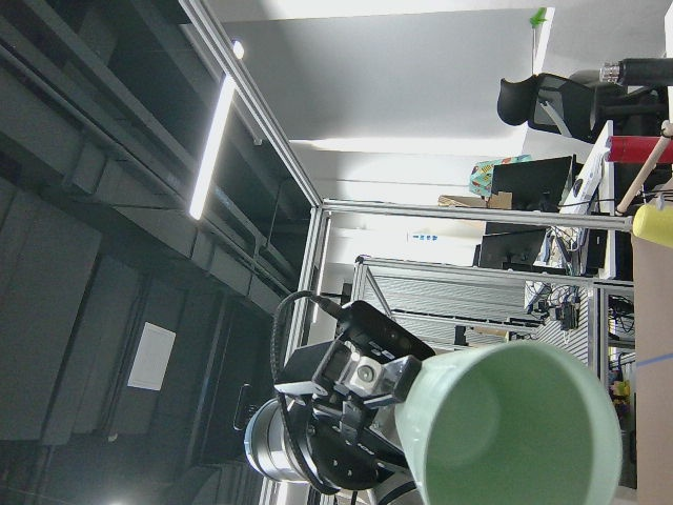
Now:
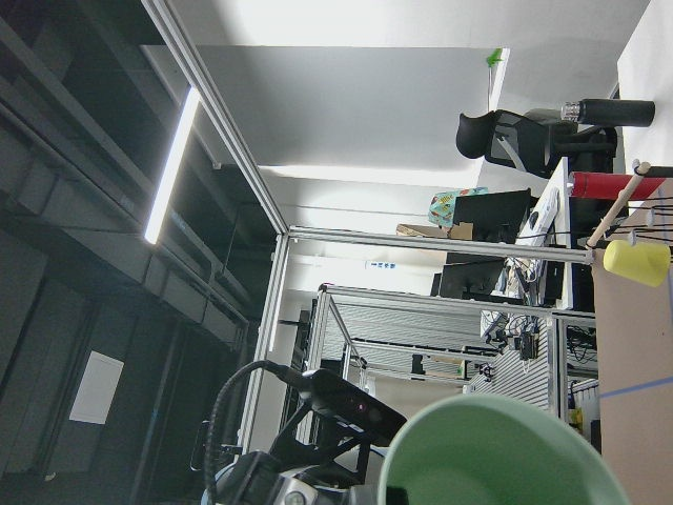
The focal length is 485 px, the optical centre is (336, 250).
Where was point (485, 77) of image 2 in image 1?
[528, 39]
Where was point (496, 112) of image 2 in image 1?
[539, 75]
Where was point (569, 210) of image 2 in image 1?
[613, 176]
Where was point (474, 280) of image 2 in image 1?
[516, 250]
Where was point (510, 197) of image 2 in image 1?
[551, 164]
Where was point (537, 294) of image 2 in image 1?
[579, 263]
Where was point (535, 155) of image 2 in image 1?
[581, 119]
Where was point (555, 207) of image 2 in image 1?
[599, 174]
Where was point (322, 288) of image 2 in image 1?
[358, 260]
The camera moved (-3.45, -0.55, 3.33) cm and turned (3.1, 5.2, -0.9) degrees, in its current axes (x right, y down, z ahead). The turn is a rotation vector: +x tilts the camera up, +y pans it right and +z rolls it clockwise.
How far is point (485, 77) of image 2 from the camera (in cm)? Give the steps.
In image 1: (528, 39)
Lens distortion: small
Without the rotation = (528, 39) rotated by (-3.1, -5.2, 0.9) degrees = (478, 78)
Disparity in x = 478 - 485 = -7 px, too small to triangulate
Depth by eye ~ 359.7 cm
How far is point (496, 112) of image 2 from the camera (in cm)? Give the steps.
In image 1: (539, 75)
Lens distortion: small
Without the rotation = (539, 75) rotated by (-3.1, -5.2, 0.9) degrees = (488, 112)
Disparity in x = 488 - 496 = -8 px, too small to triangulate
Depth by eye ~ 290.9 cm
